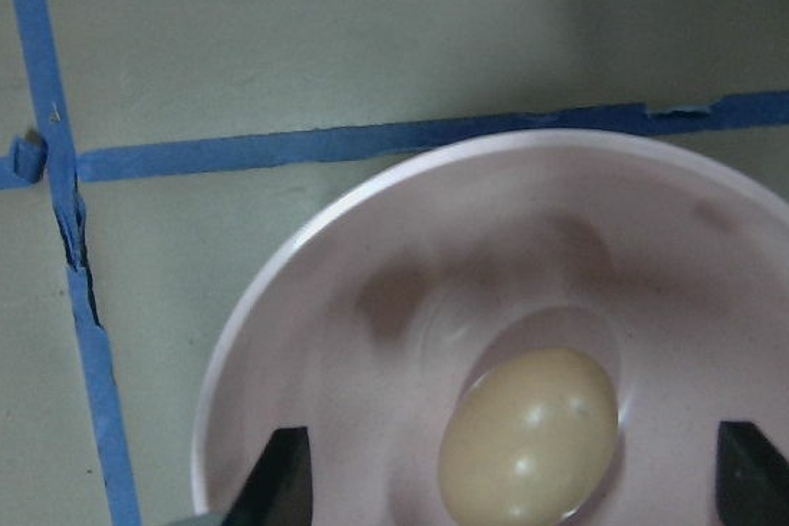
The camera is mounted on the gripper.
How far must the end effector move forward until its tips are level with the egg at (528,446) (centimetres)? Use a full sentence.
The along-axis distance from the fingertips to the egg at (528,446) works out to 0.9 cm.
